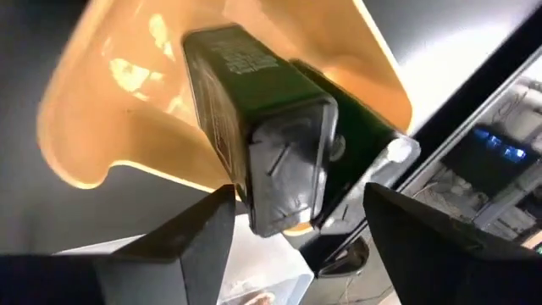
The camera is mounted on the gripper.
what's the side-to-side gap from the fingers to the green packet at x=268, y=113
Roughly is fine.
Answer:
Left 1 cm
